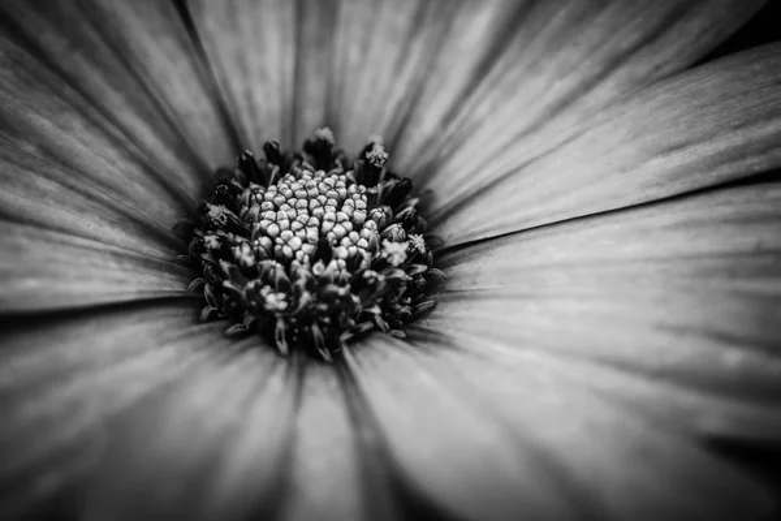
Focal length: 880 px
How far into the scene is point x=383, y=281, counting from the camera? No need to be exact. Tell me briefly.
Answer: About 5 cm from the camera.
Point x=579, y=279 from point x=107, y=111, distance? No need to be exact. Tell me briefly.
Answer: About 3 cm, straight-line.
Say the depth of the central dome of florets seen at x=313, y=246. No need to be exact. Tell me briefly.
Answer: Close to 5 cm.
